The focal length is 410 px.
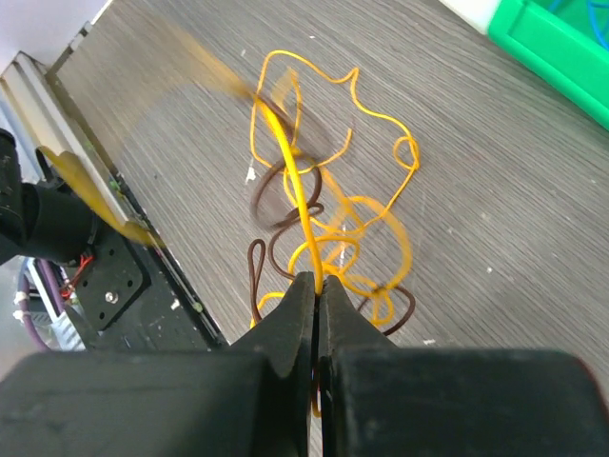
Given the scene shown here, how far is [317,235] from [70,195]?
0.27 meters

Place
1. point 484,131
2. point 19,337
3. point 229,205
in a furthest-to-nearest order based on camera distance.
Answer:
point 19,337 > point 229,205 > point 484,131

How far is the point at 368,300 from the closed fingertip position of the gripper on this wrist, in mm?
135

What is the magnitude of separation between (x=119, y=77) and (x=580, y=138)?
43.9 cm

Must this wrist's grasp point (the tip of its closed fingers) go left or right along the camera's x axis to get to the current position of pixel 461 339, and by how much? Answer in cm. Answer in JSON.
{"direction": "right", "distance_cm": 9.1}

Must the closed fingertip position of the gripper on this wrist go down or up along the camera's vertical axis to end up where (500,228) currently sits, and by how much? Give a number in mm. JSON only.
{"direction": "up", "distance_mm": 20}

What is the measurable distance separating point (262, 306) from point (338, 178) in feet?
0.37

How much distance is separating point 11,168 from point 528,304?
1.238 feet

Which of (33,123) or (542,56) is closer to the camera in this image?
(542,56)

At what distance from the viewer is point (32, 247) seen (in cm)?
34.9

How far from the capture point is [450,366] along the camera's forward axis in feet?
0.11

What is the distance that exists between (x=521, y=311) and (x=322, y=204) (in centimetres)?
15.2

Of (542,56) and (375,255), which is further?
(375,255)

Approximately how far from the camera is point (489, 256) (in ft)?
0.81

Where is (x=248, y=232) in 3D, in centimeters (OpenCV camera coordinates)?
(-4.4, 0.4, 33.2)

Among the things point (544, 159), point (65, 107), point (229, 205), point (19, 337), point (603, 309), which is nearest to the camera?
point (603, 309)

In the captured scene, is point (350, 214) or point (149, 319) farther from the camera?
point (149, 319)

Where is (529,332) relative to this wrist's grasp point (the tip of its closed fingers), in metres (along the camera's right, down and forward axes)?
(0.126, 0.040, 0.080)

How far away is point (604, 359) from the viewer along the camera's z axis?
8.29 inches

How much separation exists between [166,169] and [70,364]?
37.8 cm

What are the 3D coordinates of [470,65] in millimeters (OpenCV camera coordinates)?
(116, -114, 282)

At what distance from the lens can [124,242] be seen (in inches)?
14.95

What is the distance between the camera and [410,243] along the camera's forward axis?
0.27m

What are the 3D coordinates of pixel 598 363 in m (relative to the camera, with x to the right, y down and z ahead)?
(0.158, 0.073, 0.211)

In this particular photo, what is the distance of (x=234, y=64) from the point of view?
0.38 m

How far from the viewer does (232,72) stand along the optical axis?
0.38 metres

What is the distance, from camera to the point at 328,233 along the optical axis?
0.30 metres
